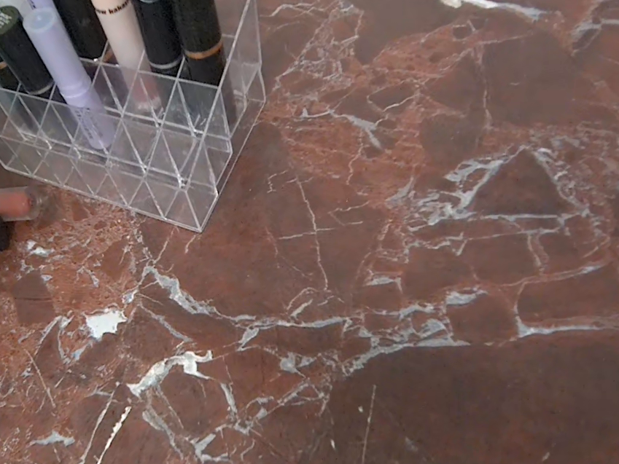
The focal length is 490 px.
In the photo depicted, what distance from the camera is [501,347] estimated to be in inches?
9.24

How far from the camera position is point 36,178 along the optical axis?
0.284m

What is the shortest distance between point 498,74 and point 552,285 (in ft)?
0.415

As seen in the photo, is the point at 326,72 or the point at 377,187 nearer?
the point at 377,187

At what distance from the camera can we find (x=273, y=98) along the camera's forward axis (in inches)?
12.22

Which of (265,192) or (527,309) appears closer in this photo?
(527,309)

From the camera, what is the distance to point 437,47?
0.327 meters

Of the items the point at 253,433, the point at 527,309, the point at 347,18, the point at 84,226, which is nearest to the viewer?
the point at 253,433

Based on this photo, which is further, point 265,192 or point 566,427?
point 265,192

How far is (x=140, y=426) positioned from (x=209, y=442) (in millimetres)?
34

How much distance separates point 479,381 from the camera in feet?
0.744

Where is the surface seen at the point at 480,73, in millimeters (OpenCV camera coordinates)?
(96, -86, 315)

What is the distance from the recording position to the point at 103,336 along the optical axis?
0.774 feet

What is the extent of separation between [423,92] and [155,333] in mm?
202

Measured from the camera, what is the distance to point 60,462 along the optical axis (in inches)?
8.12

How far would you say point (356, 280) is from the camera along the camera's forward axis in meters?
0.250

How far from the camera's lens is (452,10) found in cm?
34.3

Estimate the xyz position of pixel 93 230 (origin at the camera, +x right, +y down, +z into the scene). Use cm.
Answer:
(-12.6, -0.1, 26.7)

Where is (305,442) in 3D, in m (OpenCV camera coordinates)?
(-0.003, 0.085, 0.213)

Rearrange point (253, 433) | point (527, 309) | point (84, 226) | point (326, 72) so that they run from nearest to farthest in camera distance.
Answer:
point (253, 433)
point (527, 309)
point (84, 226)
point (326, 72)

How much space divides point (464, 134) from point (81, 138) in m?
0.219

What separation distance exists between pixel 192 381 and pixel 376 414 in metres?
0.084

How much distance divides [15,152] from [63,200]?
5.0 cm
